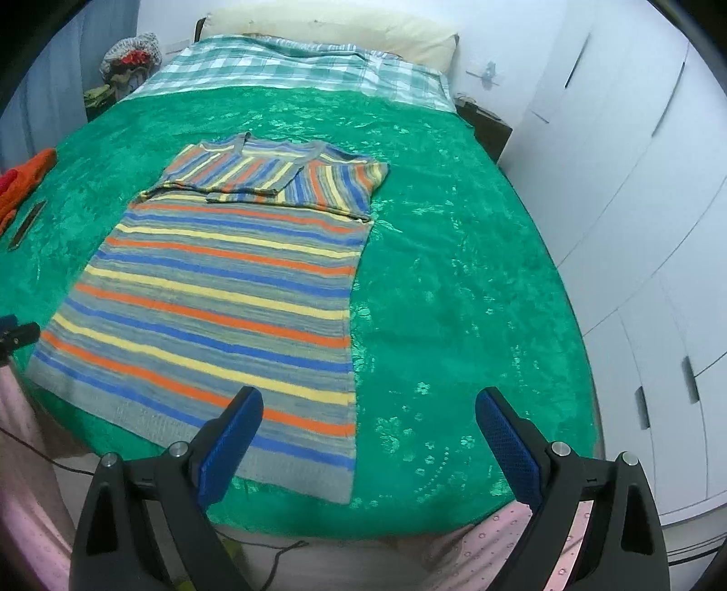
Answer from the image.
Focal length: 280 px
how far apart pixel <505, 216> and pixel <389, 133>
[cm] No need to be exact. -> 36 cm
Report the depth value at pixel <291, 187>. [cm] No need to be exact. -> 38 cm
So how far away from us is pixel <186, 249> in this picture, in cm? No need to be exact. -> 28 cm
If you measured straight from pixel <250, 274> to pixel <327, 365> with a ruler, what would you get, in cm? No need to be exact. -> 13 cm
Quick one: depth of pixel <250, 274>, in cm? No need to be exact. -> 28 cm
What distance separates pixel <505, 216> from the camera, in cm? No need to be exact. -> 43 cm
